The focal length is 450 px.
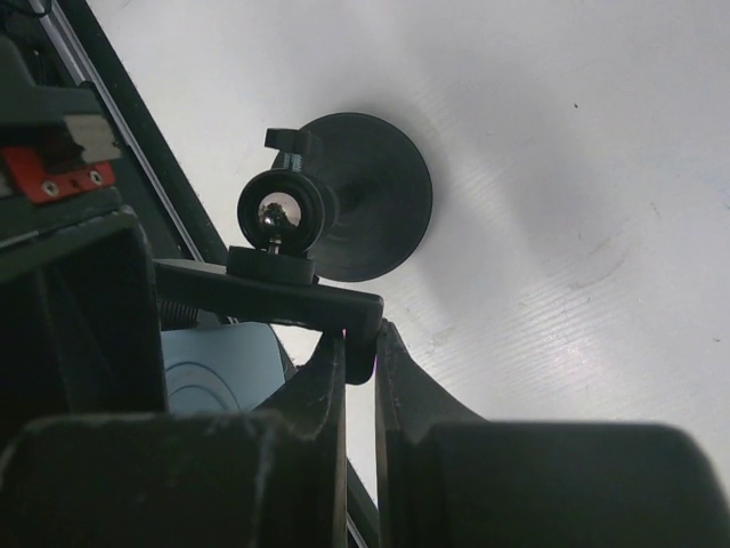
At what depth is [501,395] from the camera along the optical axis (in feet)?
1.009

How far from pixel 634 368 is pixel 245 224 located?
0.262 metres

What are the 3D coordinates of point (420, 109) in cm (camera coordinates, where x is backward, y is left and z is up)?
(-29.8, -3.6, 11.5)

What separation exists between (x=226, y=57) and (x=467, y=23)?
0.179m

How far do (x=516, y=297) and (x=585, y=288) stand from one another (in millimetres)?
43

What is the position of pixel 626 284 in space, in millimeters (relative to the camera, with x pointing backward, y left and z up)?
(-275, -162, -3)

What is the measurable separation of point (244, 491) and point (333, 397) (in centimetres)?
5.4

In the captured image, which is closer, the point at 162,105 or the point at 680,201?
the point at 680,201

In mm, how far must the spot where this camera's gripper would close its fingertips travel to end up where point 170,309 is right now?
60

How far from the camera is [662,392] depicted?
0.277 metres

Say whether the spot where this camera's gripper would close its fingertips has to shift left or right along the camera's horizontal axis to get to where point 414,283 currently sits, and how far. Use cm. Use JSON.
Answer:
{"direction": "right", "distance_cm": 3.6}

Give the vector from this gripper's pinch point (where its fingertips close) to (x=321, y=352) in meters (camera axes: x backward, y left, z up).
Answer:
(0.034, 0.010, -0.001)

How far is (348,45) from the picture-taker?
30.7 cm

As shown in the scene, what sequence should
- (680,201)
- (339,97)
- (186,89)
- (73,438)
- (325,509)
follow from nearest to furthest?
(73,438), (325,509), (680,201), (339,97), (186,89)

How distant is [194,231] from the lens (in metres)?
0.366

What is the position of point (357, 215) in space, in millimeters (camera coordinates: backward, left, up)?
(-300, 6, 43)

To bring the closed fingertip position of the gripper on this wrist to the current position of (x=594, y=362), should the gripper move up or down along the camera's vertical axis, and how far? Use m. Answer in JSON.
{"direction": "down", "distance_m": 0.036}

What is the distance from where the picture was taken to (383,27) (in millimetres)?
298

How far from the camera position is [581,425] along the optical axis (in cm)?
3.4

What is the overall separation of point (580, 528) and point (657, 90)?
0.997 feet

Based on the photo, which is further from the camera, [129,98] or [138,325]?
[129,98]

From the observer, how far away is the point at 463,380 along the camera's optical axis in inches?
12.37

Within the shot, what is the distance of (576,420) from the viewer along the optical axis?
0.967ft

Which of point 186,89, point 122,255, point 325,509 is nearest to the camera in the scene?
point 325,509

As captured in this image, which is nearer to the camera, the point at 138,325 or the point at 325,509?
the point at 325,509

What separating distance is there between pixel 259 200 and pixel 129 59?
12.53 inches

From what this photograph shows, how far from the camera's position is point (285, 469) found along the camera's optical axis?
44 millimetres
